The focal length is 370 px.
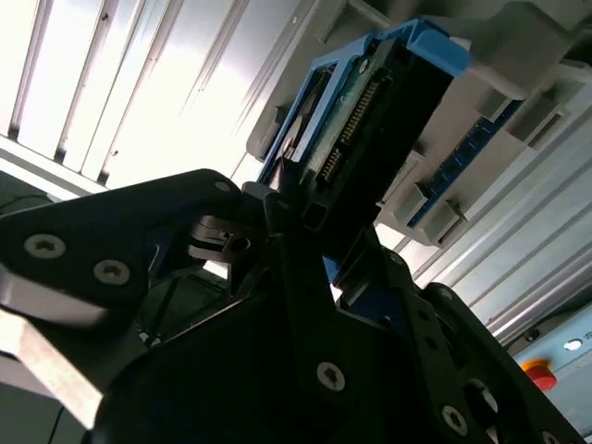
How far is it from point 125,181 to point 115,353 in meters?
0.307

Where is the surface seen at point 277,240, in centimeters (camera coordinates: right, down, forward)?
(-0.4, 0.5, 9.4)

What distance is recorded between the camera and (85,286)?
0.209 ft

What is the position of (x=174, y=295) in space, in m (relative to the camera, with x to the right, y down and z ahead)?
(-0.467, 0.293, 1.426)

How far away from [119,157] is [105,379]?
0.306 m

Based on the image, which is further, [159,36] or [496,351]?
[159,36]

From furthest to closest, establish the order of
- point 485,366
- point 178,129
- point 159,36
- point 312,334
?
point 178,129 > point 159,36 > point 485,366 > point 312,334

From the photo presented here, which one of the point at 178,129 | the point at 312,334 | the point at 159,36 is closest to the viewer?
the point at 312,334

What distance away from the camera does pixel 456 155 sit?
0.307m

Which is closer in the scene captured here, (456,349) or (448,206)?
(456,349)

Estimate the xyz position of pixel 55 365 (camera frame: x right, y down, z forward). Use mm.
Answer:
(-40, 25, 61)

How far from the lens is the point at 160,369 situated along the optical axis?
5.9 cm

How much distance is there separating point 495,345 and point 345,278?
0.048 meters

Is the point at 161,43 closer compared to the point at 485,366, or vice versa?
the point at 485,366

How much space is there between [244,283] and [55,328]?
4.7 centimetres

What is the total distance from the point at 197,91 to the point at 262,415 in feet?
0.923

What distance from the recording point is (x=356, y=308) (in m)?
0.119

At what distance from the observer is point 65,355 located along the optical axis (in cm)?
6.0

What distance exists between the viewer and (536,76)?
149 mm

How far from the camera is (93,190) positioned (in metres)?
0.342

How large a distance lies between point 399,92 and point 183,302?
4.785 feet

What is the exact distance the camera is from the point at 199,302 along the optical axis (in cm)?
144.3

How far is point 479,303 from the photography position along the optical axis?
410mm
